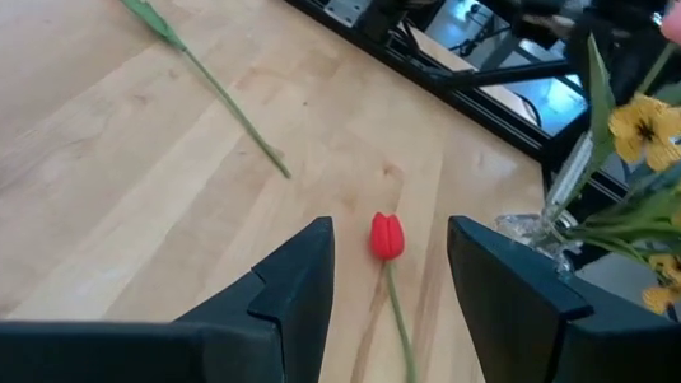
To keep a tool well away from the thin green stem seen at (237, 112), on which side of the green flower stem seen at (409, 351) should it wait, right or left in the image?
right
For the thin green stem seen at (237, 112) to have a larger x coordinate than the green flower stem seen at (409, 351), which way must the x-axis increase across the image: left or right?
left
